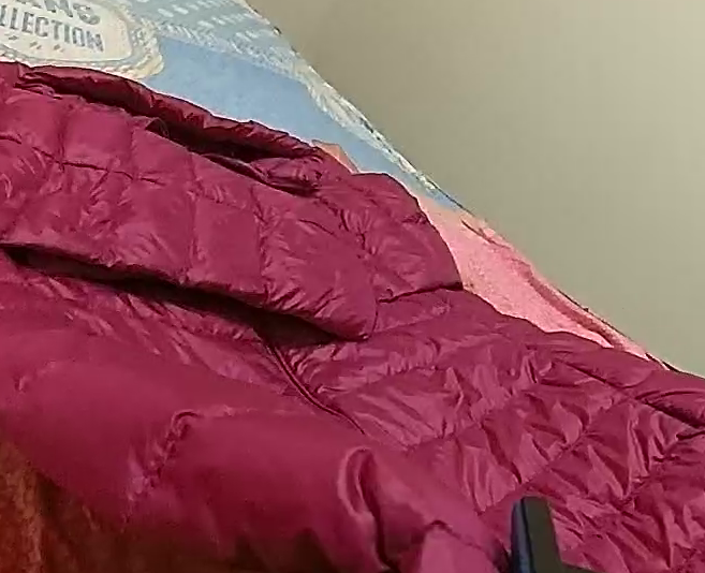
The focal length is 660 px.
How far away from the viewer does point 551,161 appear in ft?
5.089

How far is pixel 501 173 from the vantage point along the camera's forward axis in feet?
5.457

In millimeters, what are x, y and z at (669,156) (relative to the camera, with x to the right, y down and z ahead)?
(690, -303, 1322)

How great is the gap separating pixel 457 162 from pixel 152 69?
121.2 cm

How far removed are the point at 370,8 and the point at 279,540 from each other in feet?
6.807

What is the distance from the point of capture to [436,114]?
1.809m

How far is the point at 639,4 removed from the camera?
1.355 m

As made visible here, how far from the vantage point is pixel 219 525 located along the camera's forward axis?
10.9 centimetres

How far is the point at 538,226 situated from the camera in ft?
5.199

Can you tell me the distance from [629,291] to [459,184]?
0.576 m

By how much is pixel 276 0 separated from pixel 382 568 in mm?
2318

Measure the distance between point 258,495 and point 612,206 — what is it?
1.479 metres

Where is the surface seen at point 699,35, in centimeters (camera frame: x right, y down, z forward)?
(74.7, -58.5, 125.3)

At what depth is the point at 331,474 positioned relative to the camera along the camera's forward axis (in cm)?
10.2

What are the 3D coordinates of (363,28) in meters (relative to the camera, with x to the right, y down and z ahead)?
(0.010, -0.822, 1.992)

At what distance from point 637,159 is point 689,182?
138mm

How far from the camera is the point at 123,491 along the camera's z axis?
119 millimetres

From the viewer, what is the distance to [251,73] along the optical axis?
848mm
